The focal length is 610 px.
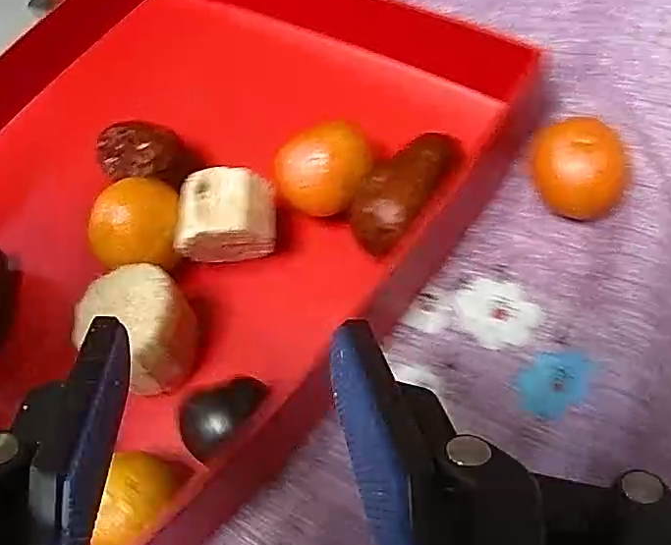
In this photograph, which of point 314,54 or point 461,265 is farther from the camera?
point 314,54

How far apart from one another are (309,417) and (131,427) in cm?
6.0

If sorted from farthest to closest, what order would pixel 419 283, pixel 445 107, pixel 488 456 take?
pixel 445 107 → pixel 419 283 → pixel 488 456

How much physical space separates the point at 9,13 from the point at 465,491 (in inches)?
107.16

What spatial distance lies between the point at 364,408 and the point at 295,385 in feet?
0.161

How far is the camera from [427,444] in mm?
88

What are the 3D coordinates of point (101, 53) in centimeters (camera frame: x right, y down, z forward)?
(-12.1, -11.3, 28.3)

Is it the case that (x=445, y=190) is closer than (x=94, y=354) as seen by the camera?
No

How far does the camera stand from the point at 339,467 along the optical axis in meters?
0.164

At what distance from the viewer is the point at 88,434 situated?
0.269 ft

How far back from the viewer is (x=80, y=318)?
169mm

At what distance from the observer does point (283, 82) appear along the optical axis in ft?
0.792

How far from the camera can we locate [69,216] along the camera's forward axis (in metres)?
0.231

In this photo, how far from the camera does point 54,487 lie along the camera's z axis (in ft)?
0.228

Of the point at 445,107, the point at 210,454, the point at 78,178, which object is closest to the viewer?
the point at 210,454

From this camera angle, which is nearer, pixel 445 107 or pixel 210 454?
pixel 210 454

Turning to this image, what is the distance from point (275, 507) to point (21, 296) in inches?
5.19

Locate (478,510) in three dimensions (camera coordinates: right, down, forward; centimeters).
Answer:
(2.0, 3.2, 7.5)

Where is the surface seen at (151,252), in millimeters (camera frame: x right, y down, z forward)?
(-58, -6, 186)

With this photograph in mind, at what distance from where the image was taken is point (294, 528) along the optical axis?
157 mm

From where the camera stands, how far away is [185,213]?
183 millimetres

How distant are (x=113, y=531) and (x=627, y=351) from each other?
14.6 centimetres

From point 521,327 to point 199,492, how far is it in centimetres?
9.9
